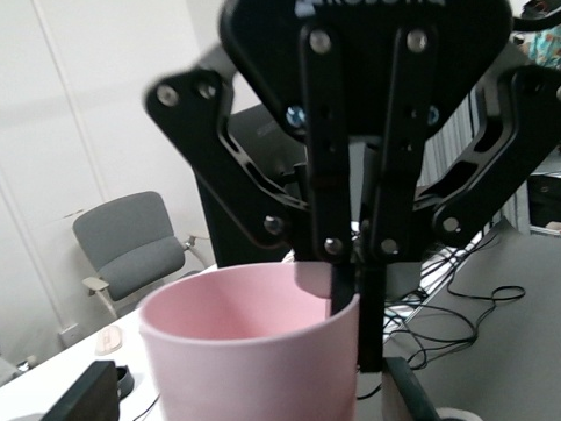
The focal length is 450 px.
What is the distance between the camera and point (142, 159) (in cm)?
240.0

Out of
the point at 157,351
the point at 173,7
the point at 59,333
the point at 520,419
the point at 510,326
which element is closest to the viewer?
the point at 157,351

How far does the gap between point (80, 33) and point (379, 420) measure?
219.6cm

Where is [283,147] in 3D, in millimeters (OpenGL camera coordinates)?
(8, 139, -995)

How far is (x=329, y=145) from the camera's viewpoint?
12.3 cm

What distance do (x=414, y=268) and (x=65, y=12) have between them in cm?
241.9

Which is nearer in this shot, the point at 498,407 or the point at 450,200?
the point at 450,200

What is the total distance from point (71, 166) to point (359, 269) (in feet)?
7.47

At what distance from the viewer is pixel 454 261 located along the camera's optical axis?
3.473 feet

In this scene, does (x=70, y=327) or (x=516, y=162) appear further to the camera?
(x=70, y=327)

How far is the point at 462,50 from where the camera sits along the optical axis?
0.12 m

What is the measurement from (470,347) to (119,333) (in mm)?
801

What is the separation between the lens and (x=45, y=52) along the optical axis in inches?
80.83

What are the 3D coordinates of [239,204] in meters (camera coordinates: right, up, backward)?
(-0.012, 0.002, -0.137)

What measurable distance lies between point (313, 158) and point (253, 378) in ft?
0.20

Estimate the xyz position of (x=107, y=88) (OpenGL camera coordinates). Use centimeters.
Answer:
(-86.9, 60.9, -225.7)

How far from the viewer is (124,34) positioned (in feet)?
7.57

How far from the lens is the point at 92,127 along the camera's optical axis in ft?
7.27

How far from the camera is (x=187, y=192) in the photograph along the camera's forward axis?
2593 mm

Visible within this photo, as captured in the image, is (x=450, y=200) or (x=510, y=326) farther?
(x=510, y=326)

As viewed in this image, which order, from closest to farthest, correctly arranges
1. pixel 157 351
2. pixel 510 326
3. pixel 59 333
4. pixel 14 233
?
pixel 157 351, pixel 510 326, pixel 14 233, pixel 59 333

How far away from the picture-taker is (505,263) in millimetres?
1003

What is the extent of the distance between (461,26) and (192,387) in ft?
0.39
